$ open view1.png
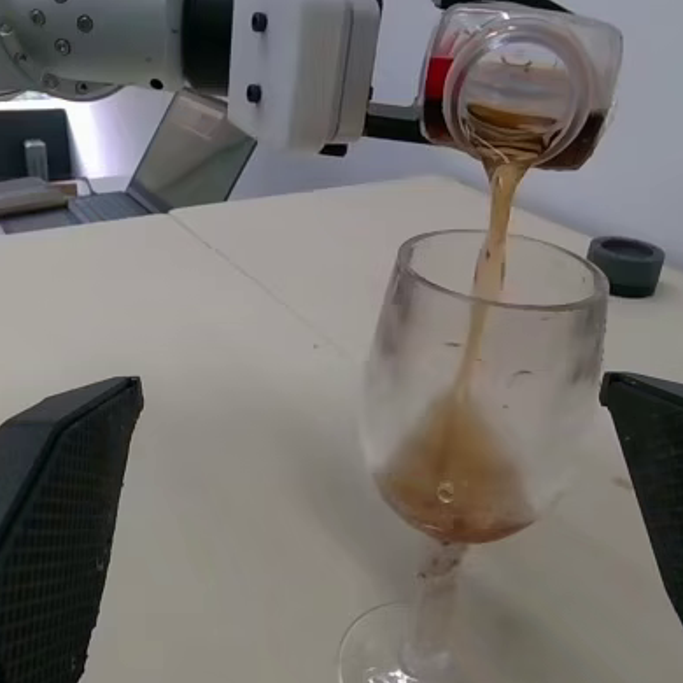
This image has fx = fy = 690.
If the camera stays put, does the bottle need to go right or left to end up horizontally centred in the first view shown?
left
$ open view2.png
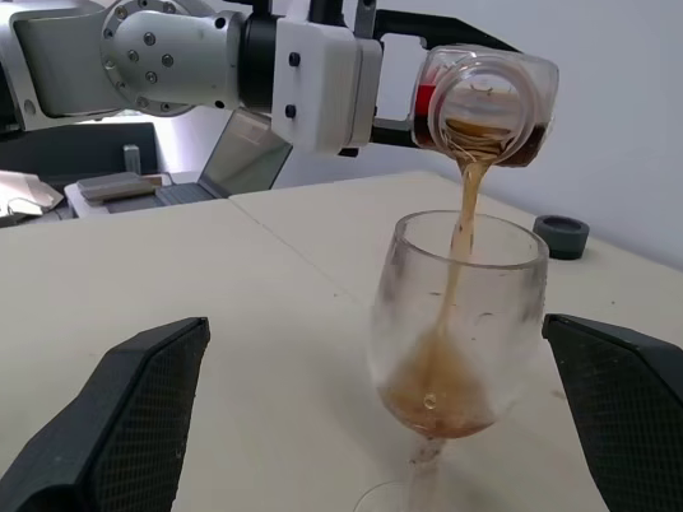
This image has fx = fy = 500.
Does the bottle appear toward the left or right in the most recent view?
right
